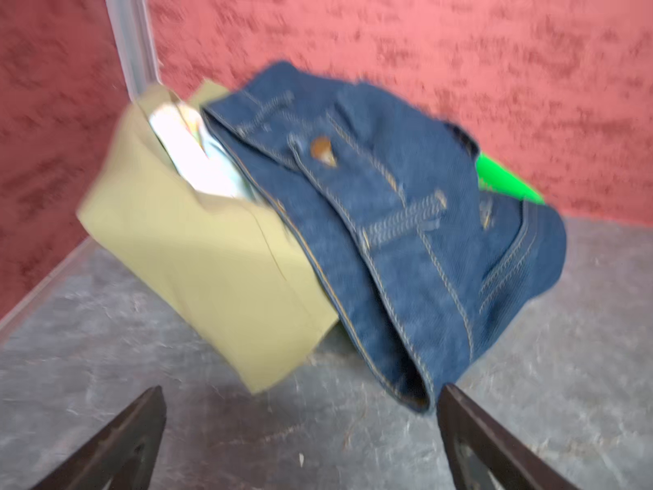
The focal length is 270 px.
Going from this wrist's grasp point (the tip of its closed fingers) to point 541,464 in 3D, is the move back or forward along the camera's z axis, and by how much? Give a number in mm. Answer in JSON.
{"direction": "back", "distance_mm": 27}

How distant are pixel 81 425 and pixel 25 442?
0.095 ft

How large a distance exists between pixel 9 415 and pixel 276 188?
22.2 centimetres

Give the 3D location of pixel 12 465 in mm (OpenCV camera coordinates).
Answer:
(-182, 120, 143)

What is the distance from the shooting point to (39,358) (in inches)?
7.24

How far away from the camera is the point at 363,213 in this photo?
16.7 cm

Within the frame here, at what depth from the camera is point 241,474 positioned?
0.165 m

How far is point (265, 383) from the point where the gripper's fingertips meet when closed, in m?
0.064

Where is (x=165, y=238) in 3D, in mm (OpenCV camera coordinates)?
(-91, -3, 146)

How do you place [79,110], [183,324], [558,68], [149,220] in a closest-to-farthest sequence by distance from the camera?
1. [149,220]
2. [183,324]
3. [79,110]
4. [558,68]

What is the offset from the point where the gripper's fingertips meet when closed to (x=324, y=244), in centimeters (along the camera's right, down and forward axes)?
(0.8, -5.1, 7.5)

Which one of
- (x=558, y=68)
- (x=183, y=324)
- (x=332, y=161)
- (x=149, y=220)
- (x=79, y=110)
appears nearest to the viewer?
(x=149, y=220)

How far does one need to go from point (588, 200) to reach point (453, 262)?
499 millimetres

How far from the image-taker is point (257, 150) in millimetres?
236

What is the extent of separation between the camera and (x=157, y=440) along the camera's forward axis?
85 mm

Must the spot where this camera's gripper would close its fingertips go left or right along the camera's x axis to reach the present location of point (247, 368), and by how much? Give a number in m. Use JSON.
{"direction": "left", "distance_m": 0.034}

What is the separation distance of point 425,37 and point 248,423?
0.444m

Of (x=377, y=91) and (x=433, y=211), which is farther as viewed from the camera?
(x=377, y=91)

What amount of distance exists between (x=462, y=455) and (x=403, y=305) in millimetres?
83

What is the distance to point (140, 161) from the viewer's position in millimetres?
165

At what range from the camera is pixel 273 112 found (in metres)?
0.248

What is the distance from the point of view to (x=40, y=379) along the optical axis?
17.6 cm

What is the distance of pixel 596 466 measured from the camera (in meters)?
0.212

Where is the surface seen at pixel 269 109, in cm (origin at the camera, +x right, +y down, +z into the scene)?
(-5.3, -11.7, 24.9)

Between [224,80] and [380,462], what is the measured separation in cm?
46.3

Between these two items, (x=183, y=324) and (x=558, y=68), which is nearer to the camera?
(x=183, y=324)

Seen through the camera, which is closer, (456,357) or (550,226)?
(456,357)
